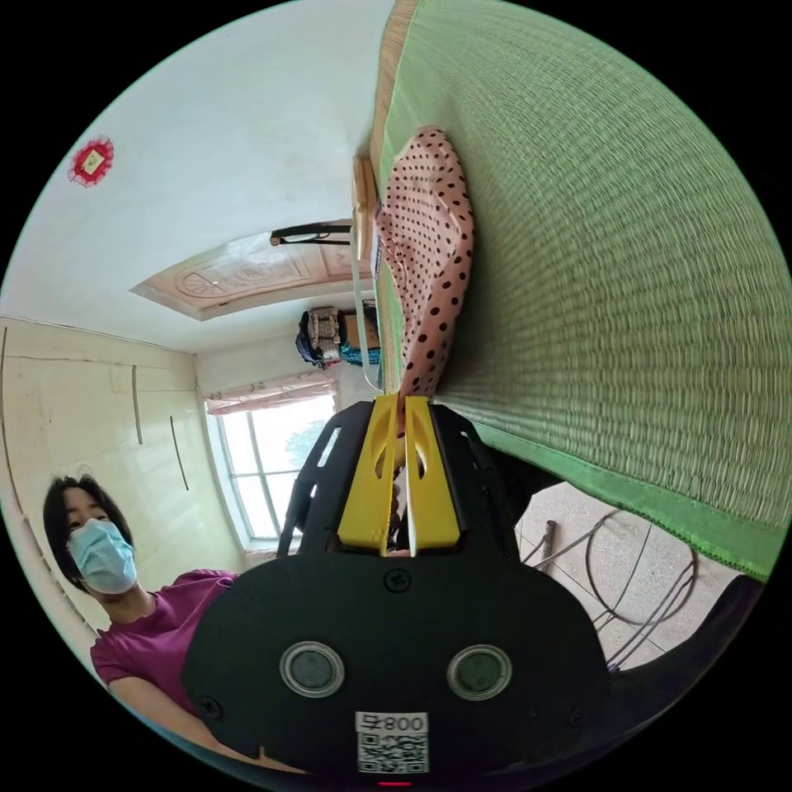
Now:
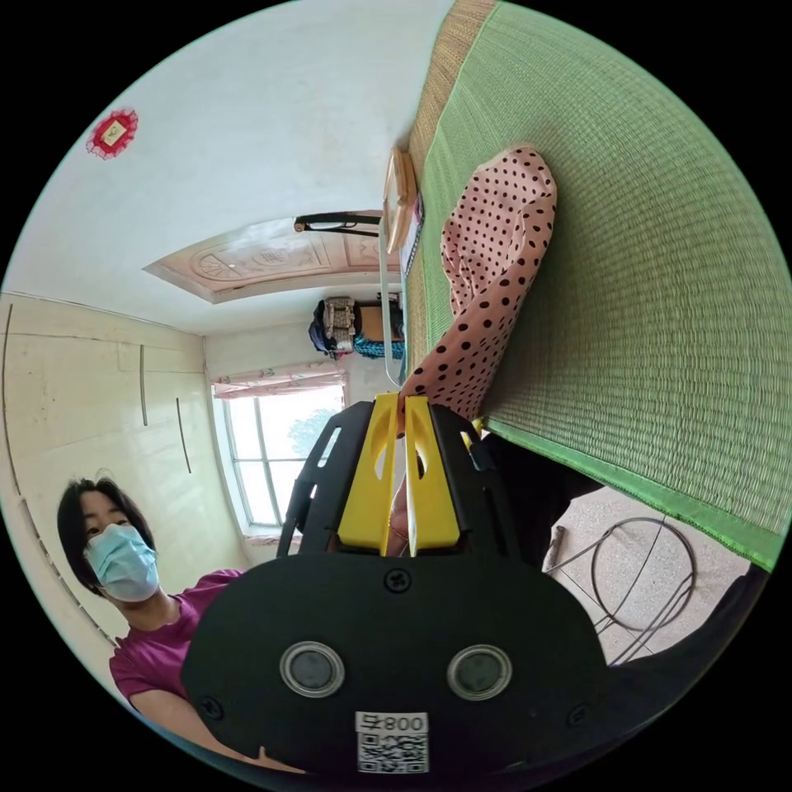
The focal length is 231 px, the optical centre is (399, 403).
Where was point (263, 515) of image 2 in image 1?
[263, 529]
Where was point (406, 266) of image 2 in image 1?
[374, 271]
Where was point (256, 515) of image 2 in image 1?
[257, 529]
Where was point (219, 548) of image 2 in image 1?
[220, 563]
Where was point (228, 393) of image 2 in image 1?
[220, 409]
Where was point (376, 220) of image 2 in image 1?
[347, 229]
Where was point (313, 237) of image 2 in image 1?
[290, 250]
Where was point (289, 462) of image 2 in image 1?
[286, 474]
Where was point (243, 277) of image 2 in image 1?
[228, 293]
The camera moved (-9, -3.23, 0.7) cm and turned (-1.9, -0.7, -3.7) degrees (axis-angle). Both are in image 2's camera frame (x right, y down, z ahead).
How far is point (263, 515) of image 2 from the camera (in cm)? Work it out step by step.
In image 1: (263, 529)
Lens distortion: too large to triangulate
Estimated depth ≈ 383.0 cm
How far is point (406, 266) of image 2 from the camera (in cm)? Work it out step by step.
In image 1: (374, 271)
Lens distortion: too large to triangulate
Estimated depth ≈ 90.6 cm
